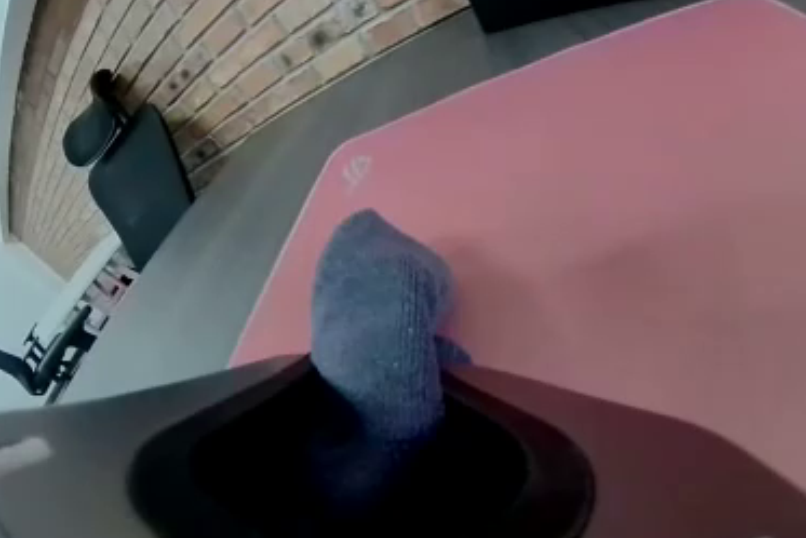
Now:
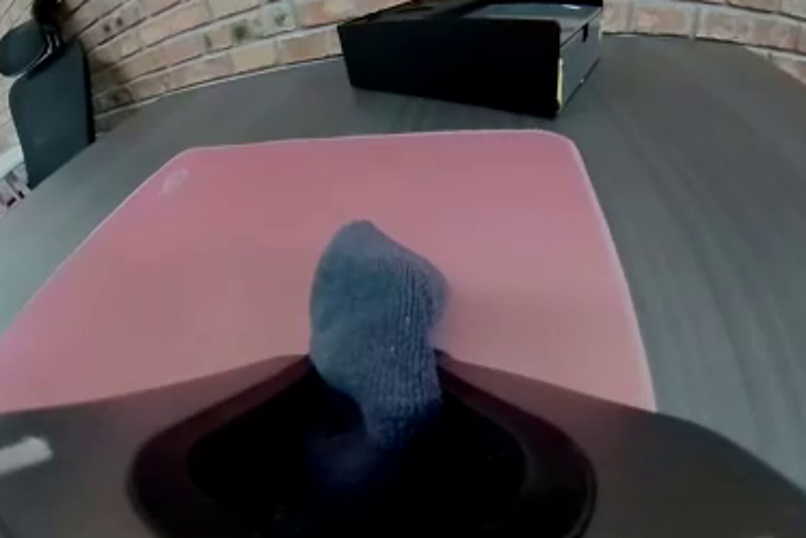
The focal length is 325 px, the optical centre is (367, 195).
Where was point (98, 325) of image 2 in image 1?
hidden
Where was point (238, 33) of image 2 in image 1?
[317, 40]
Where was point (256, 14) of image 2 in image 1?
[331, 13]
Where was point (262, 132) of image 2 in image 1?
[425, 97]
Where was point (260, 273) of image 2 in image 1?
[607, 186]
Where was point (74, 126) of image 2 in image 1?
[168, 191]
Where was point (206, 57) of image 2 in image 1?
[288, 77]
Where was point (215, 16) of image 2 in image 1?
[287, 31]
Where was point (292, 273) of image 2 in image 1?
[650, 168]
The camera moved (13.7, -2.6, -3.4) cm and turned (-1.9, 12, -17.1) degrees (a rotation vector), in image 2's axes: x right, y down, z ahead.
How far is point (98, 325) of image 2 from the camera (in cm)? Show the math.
Same point in image 1: hidden, so can't triangulate
Depth by eye ≈ 16.9 cm
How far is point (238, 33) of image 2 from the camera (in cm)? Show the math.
Same point in image 1: (317, 40)
Lens distortion: too large to triangulate
Depth by eye ≈ 58.1 cm
